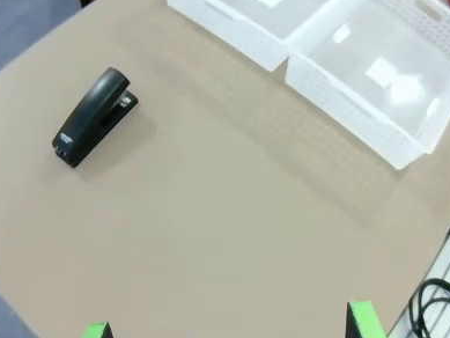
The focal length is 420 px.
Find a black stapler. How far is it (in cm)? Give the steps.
Pixel: (95, 117)
Edge pixels: (57, 154), (127, 80)
Apparent size = sqrt((127 - 57)^2 + (154 - 80)^2) = 102 px
Physical size ≈ 11.7 cm
Distance from the camera = focal length * physical size / apparent size = 420 * 11.7 / 102 = 48.2 cm
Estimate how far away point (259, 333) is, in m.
0.427
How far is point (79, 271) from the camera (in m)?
0.444
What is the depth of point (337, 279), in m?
0.449
